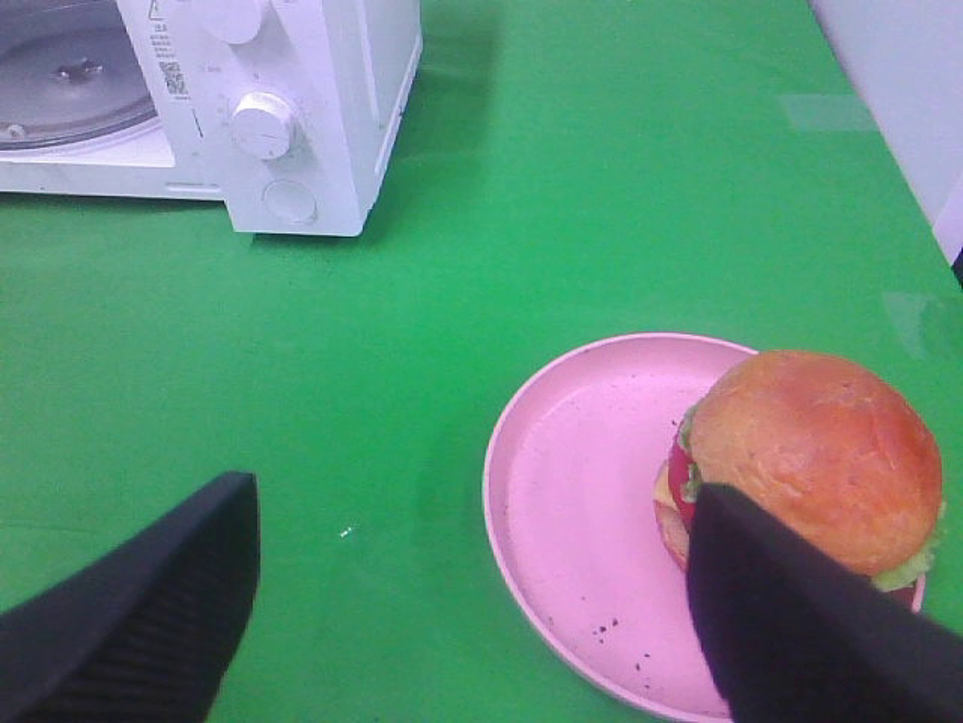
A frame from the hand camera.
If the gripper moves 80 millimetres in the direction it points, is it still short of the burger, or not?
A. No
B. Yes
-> B
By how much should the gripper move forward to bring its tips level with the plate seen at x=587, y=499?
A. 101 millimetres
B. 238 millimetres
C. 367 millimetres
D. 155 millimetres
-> B
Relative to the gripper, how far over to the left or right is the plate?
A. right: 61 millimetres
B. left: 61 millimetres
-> A
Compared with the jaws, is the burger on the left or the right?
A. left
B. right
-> B
